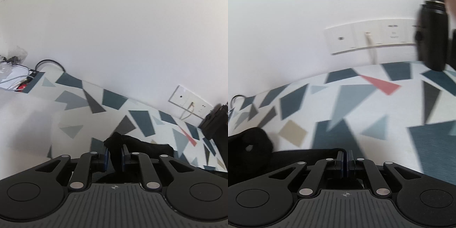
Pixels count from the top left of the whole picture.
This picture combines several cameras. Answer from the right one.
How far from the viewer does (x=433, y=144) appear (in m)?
0.180

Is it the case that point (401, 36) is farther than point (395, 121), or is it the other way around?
point (401, 36)

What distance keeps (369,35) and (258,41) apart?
1.273 ft

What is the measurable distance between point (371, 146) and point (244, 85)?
0.618 metres

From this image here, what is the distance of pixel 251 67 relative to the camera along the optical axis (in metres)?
0.433

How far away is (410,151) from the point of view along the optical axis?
186 millimetres

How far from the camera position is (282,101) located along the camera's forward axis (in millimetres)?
400

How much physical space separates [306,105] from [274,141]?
0.415 feet

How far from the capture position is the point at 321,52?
41.2 centimetres

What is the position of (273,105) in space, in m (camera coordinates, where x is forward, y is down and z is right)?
(0.396, -0.030, -0.228)

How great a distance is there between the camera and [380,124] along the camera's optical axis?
0.240 meters

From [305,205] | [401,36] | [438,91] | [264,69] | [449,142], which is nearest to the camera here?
[305,205]

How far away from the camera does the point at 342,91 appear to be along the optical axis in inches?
13.65

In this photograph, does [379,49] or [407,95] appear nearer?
[407,95]

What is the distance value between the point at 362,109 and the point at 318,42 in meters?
0.283

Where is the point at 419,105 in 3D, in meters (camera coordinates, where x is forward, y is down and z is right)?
(0.249, -0.022, 0.167)

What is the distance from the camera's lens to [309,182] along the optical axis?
6.4 cm

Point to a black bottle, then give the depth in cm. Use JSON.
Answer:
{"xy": [432, 35], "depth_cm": 26.3}
